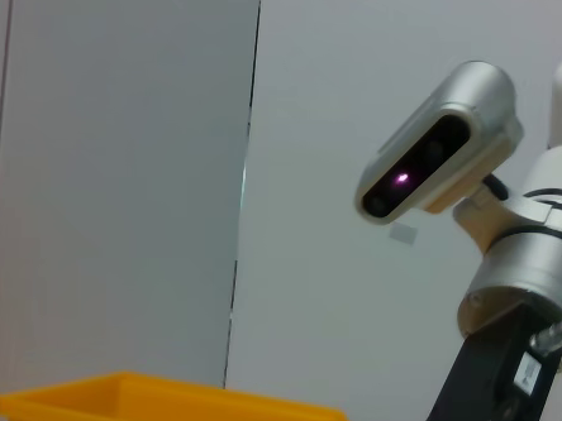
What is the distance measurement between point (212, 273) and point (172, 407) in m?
0.334

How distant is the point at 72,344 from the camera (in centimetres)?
66.4

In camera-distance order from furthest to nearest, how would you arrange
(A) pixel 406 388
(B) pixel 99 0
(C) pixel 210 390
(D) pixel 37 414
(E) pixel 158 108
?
(A) pixel 406 388 → (E) pixel 158 108 → (B) pixel 99 0 → (C) pixel 210 390 → (D) pixel 37 414

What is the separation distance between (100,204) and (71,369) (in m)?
0.149

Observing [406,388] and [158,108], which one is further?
[406,388]

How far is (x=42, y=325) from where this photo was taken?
62.7 centimetres

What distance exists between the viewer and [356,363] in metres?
0.918

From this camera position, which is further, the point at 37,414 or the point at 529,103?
the point at 529,103

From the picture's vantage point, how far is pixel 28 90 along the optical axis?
1.982 feet

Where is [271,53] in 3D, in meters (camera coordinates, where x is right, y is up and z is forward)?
(-0.012, 0.193, 0.958)

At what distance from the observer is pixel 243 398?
1.806 ft

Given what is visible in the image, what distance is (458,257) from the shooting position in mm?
910

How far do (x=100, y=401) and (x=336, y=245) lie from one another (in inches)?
17.01

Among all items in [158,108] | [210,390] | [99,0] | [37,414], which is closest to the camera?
[37,414]

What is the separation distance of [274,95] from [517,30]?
291 mm

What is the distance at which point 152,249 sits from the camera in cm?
77.3

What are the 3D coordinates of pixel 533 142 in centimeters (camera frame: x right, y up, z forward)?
(29.0, 7.8, 90.6)

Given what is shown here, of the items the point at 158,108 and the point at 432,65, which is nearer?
the point at 158,108

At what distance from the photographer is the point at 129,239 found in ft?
2.411

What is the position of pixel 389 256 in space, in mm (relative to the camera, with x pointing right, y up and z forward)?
(129, -55, 922)

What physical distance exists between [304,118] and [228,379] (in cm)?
33.5

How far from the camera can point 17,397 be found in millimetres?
477

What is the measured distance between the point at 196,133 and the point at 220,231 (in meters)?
0.128
